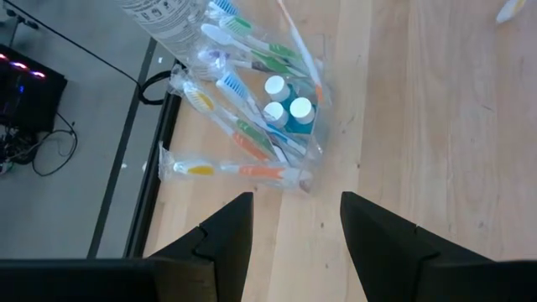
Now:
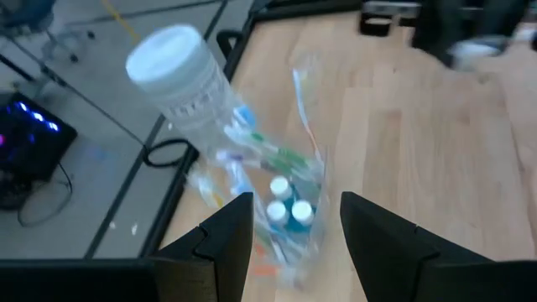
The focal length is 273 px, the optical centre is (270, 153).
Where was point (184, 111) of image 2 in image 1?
[156, 13]
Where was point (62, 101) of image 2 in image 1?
[41, 45]
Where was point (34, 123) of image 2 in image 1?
[18, 74]
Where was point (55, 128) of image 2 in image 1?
[42, 77]
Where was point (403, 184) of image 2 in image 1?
[411, 74]
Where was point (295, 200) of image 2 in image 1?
[293, 99]
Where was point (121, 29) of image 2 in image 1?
out of view
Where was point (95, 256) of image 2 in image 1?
[112, 198]
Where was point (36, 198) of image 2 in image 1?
[45, 148]
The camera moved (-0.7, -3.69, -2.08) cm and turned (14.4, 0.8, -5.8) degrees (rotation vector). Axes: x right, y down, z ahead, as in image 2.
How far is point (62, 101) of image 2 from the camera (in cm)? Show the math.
Same point in image 1: (41, 45)
Lens distortion: small
Corrected for the turn = (41, 45) rotated by (-14.4, -0.8, 5.8) degrees = (59, 97)
Disparity in y = 97 − 101 = -4 px, too small to triangulate
Estimated depth ≈ 258.3 cm
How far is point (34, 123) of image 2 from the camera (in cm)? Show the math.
Same point in image 1: (18, 74)
Lens distortion: small
Corrected for the turn = (18, 74) rotated by (-14.4, -0.8, 5.8) degrees = (29, 120)
Disparity in x = 29 − 34 = -5 px, too small to triangulate
Estimated depth ≈ 197.1 cm
